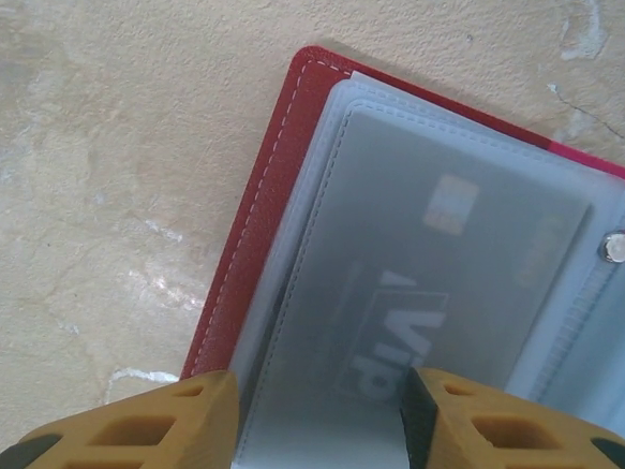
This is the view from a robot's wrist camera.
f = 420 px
Need depth of the small metal snap stud at 620,247 from the camera. 8.7 cm
the depth at pixel 393,450? 9.7 cm
I'd like the distance from the camera to pixel 324,207. 8.9 cm
depth of the grey VIP card at 452,272 8.9 cm
Depth estimate for pixel 621,255, please. 8.7 cm
How far is pixel 366,103 from where the picture was taken? 8.5 cm
